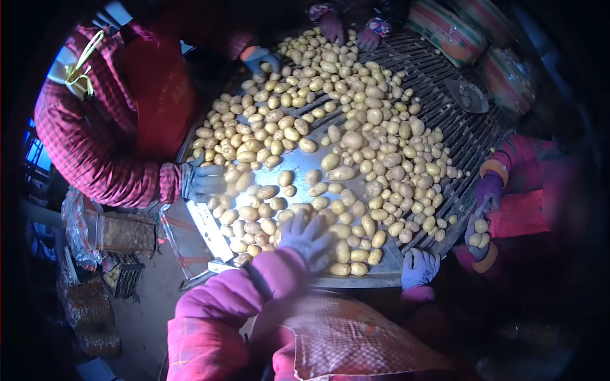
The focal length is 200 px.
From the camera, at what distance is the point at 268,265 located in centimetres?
31.9

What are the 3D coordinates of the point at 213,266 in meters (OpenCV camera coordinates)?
(-0.271, 0.169, 0.435)

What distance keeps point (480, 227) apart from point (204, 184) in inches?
31.05

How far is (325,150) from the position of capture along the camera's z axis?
540mm

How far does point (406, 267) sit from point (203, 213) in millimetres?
563

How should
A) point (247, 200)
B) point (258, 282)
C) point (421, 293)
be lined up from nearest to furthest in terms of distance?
point (258, 282) → point (421, 293) → point (247, 200)

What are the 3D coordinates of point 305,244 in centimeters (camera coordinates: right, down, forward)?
(-2.6, 9.1, 40.2)

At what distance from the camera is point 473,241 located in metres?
0.41

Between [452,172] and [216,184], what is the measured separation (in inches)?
28.91

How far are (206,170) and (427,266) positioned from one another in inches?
24.74

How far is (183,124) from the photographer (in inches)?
17.77

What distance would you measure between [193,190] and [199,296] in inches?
12.34

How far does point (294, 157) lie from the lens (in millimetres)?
535

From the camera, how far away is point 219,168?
1.511ft

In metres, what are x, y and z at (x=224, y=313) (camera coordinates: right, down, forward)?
(-0.142, 0.171, 0.237)

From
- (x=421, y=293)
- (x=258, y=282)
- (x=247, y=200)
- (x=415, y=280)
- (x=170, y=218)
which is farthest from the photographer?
(x=170, y=218)

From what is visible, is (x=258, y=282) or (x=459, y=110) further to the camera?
(x=459, y=110)

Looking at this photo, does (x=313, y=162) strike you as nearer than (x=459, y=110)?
Yes

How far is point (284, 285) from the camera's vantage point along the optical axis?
1.046 feet

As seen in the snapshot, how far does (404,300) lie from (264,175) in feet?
1.59

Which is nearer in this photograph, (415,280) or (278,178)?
(415,280)

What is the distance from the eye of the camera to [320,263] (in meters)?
0.40

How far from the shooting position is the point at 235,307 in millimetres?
256
